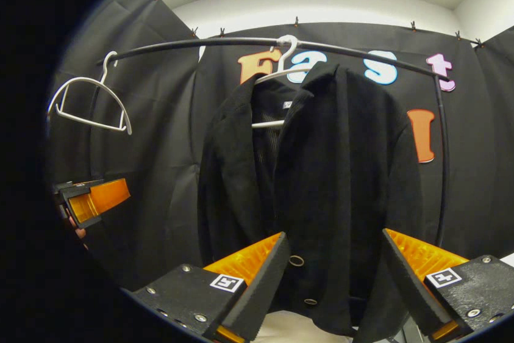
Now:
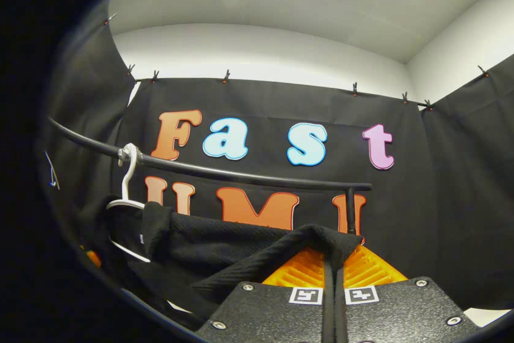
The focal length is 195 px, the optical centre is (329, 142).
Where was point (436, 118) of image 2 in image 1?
[488, 53]
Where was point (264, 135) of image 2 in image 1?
[343, 62]
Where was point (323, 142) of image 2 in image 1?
[394, 65]
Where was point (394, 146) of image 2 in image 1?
[453, 72]
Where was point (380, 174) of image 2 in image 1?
[444, 95]
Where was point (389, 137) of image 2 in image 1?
[449, 65]
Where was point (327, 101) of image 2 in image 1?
[391, 35]
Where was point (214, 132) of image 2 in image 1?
[296, 63]
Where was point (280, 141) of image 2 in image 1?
[357, 66]
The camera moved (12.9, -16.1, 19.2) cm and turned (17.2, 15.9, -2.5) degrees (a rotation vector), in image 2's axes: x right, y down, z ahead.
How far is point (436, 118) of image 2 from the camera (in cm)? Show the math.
In image 1: (488, 53)
Lens distortion: too large to triangulate
Estimated depth ≈ 130.3 cm
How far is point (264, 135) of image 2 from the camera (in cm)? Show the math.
In image 1: (343, 62)
Lens distortion: too large to triangulate
Estimated depth ≈ 100.5 cm
